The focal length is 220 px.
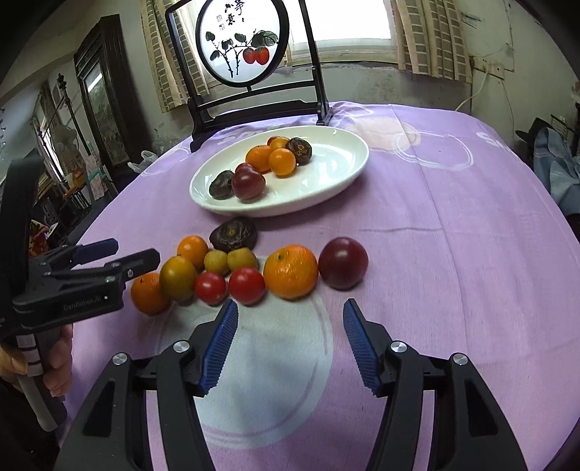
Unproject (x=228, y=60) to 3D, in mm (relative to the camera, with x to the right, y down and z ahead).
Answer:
(-154, -458, 388)

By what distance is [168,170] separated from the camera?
1.437 feet

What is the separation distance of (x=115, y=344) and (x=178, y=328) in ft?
0.302

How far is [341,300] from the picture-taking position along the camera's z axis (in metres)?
0.167

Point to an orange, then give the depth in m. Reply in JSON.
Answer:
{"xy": [149, 292], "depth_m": 0.175}

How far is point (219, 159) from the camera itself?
350 millimetres

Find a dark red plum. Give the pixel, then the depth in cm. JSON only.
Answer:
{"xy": [343, 263], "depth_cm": 15.5}

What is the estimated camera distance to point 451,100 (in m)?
0.678

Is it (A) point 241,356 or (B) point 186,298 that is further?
(B) point 186,298

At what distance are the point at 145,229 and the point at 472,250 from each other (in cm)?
42.5

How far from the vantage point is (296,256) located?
16.6cm

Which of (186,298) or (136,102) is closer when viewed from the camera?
(186,298)

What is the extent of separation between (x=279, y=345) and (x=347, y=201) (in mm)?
169

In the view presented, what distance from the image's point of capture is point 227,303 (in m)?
0.112

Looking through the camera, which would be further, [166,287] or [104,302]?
[166,287]

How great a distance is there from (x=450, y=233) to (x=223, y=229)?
0.757 ft

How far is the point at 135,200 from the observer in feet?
1.229

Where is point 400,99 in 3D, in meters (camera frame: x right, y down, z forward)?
(0.522, -0.703, 0.798)

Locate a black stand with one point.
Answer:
(254, 98)

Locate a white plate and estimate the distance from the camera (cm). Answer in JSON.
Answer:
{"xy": [326, 170], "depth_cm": 28.8}

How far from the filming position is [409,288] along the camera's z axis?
159 mm

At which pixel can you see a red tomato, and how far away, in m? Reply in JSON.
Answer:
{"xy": [247, 285], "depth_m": 0.166}
